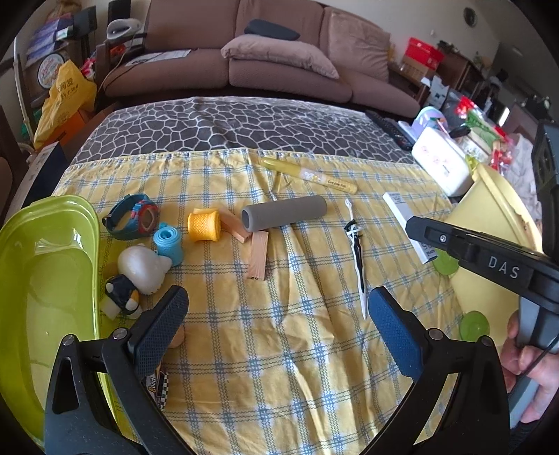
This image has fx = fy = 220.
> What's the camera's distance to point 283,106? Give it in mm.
~460 millimeters.
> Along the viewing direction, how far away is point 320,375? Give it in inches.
~6.0 inches.
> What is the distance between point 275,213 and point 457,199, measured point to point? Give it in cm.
~47.9 centimeters.
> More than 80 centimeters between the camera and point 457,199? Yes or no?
No.
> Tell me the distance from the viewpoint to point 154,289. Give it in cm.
~15.6 centimeters.
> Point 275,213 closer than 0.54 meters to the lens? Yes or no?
Yes.
